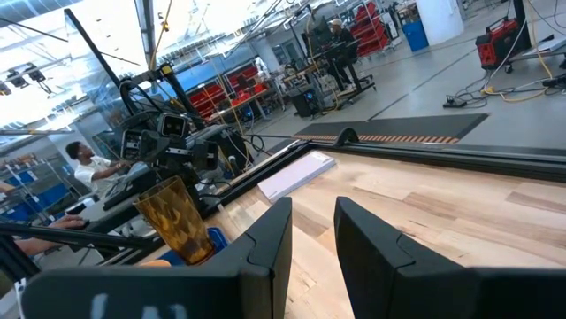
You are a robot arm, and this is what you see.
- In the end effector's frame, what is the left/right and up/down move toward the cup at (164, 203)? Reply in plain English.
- The sideways and vertical offset from the gripper's axis to the cup at (164, 203) is 21.9 centimeters left and 18.7 centimeters down.
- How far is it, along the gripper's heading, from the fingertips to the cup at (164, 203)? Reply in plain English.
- Along where the gripper points, the separation between its tips and the cup at (164, 203) is 34.1 centimeters.
